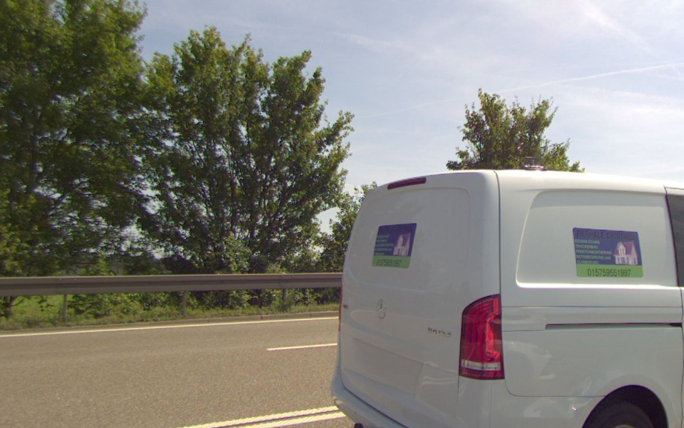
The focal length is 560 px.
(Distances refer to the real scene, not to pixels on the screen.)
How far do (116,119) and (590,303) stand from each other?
14879 mm

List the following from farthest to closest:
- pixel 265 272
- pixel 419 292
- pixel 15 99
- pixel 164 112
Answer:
pixel 164 112, pixel 15 99, pixel 419 292, pixel 265 272

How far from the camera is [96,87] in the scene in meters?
14.2

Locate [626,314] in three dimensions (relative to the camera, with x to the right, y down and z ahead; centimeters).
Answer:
(152, 51, 281)

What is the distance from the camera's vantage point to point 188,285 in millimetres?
2059

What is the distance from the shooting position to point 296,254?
2.22m

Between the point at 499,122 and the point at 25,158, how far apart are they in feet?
44.4

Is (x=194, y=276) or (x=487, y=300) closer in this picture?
(x=194, y=276)

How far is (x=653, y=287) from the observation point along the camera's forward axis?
296cm

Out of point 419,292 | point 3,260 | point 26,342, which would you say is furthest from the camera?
point 3,260

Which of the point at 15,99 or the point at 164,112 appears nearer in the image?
the point at 15,99

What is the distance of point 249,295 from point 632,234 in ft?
6.81

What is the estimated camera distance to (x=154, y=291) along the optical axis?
79.9 inches

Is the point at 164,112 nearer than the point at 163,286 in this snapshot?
No

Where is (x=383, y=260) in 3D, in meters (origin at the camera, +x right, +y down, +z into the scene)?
(0.18, 0.19, 2.35)

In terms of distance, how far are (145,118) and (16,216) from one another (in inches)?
149

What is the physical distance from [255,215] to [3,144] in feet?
43.9

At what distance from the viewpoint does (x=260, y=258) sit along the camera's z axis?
218cm

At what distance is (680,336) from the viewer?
295cm

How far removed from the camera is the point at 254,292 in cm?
214

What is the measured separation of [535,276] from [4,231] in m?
12.5

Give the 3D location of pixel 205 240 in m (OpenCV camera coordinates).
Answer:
(-0.49, 0.10, 2.13)

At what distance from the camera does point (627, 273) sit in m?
3.03
